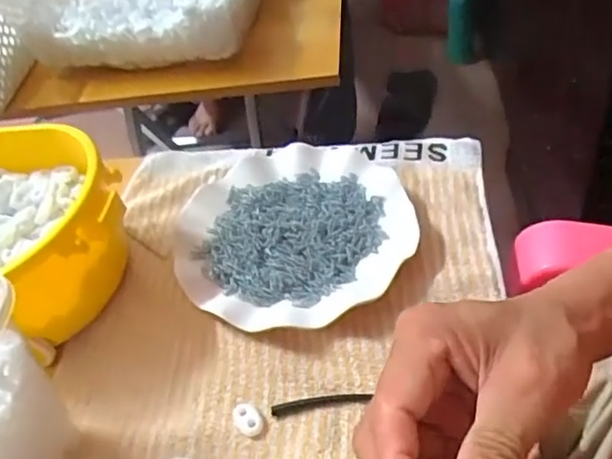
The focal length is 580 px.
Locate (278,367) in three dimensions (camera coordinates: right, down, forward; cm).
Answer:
(-1.9, 9.3, 39.1)

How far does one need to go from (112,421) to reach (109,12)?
49.8cm

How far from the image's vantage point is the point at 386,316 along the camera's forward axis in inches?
15.60

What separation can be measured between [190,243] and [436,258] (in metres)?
0.190

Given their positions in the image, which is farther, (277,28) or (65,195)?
(277,28)

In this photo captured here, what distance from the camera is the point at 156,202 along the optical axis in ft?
1.736

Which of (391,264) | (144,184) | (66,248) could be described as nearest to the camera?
(66,248)

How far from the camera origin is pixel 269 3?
78.2cm

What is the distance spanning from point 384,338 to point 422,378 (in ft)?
0.513

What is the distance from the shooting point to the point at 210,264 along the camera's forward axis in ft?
1.455

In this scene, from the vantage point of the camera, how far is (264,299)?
0.417 m

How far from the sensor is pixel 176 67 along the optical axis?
0.694m

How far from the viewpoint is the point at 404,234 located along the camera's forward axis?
0.439 m

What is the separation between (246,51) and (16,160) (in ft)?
1.013

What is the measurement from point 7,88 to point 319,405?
566mm

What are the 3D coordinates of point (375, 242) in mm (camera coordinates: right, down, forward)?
(52, 10, 438)

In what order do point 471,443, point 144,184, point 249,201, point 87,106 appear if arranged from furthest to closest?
point 87,106, point 144,184, point 249,201, point 471,443

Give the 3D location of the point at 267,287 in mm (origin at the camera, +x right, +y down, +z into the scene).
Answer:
(-28, 42, 422)

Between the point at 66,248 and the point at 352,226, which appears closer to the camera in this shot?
the point at 66,248

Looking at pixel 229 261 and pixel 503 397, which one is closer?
pixel 503 397

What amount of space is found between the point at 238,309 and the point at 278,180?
13.5 cm

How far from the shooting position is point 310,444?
354 millimetres

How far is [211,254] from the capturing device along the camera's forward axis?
1.485 feet
